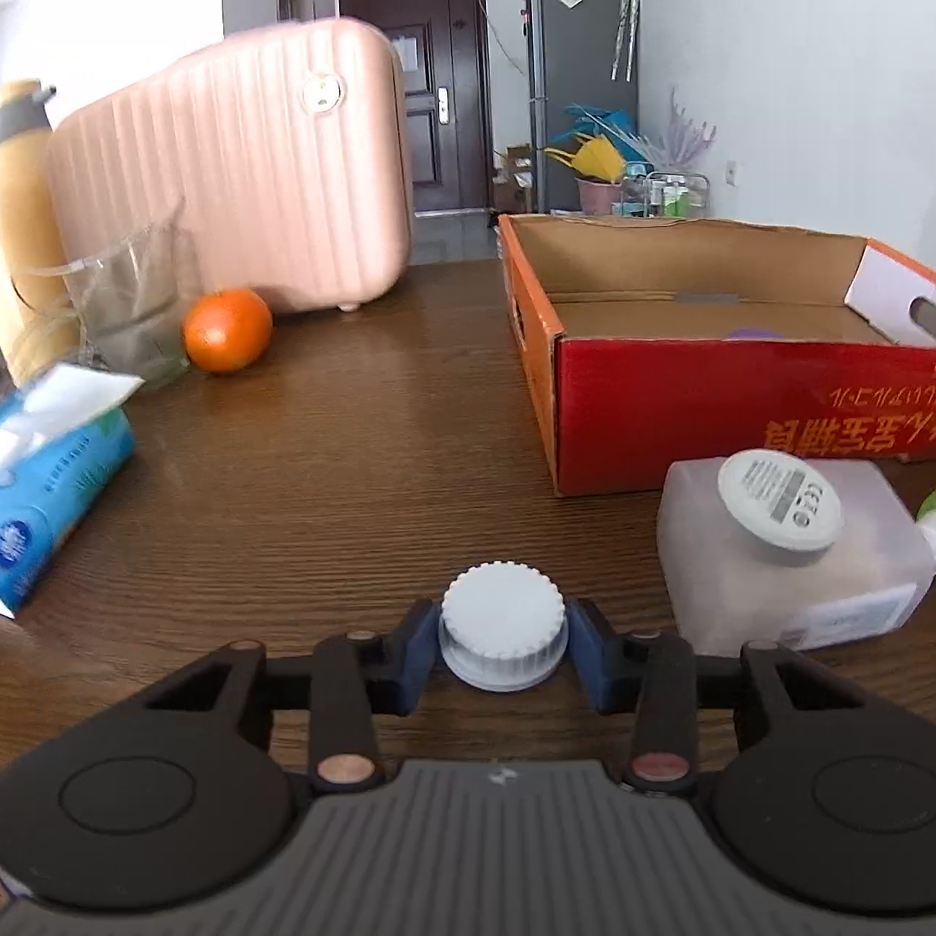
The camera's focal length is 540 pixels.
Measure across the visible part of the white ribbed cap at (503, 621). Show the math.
Actual size ≈ 3.9 cm
Opposite edges: (503, 561), (503, 693)
Apparent size = 693 - 561 = 132 px
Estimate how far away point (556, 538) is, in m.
0.204
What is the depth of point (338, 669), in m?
0.085
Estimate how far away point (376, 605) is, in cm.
18.2
